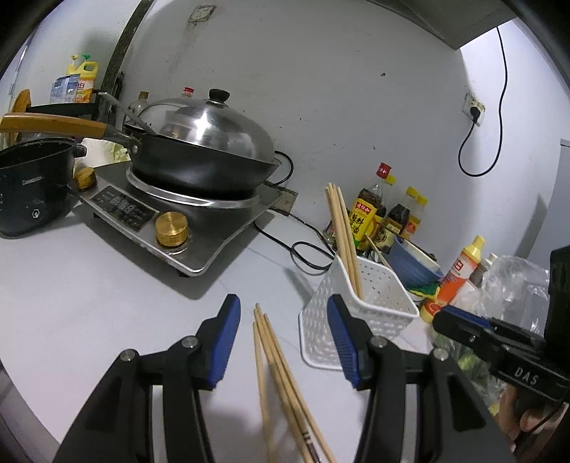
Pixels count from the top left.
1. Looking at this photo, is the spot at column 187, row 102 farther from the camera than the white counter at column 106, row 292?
yes
